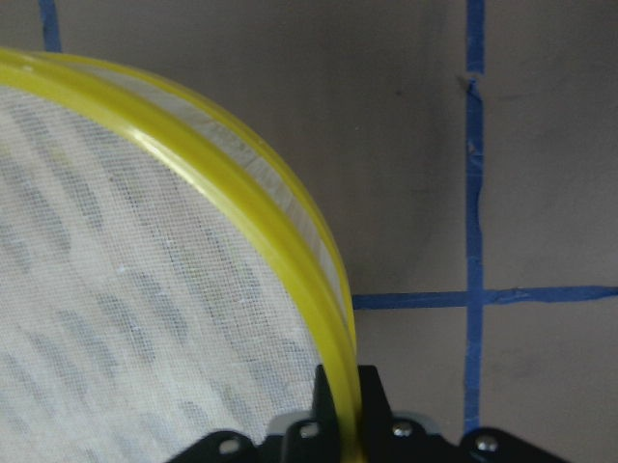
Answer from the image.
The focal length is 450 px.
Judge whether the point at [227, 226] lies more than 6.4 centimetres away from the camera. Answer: Yes.
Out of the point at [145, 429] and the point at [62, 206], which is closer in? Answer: point at [62, 206]
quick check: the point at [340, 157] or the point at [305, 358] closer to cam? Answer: point at [305, 358]
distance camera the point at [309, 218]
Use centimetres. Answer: 14.2
